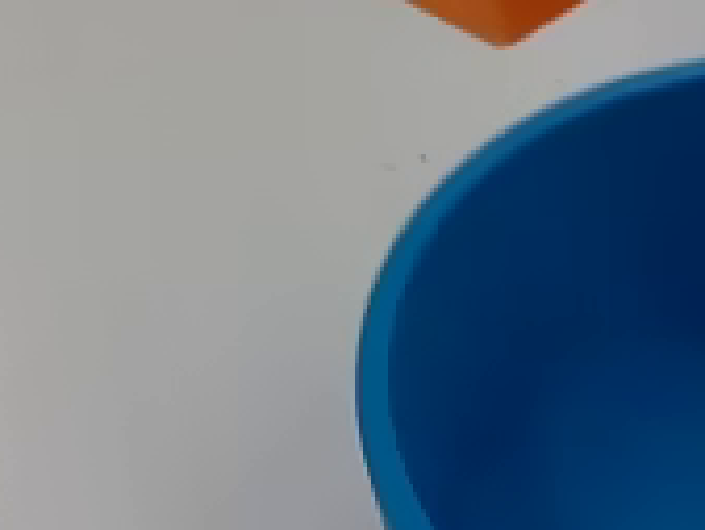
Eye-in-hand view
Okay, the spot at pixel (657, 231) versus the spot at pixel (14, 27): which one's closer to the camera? spot at pixel (657, 231)
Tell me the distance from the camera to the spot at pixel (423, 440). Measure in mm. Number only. 261
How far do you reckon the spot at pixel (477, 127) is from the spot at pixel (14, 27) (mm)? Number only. 212
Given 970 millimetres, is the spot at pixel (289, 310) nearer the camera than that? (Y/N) Y
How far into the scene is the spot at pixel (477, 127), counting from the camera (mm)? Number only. 443
